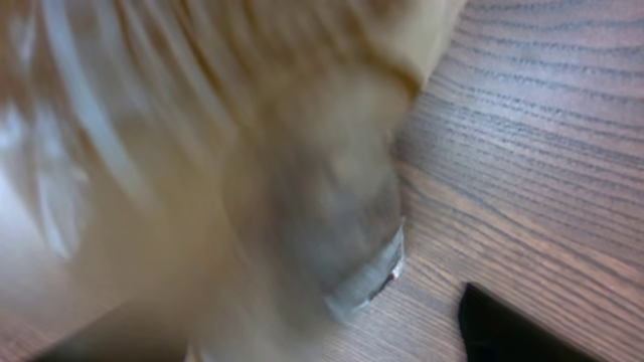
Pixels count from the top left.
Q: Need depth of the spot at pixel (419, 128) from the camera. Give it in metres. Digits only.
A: 0.186
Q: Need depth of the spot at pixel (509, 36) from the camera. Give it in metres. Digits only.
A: 0.165
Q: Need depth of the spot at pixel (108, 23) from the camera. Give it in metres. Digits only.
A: 0.206
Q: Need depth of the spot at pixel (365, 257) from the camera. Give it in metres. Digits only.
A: 0.209
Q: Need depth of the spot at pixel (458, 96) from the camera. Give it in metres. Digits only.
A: 0.178
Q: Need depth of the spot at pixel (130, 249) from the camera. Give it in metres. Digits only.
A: 0.250
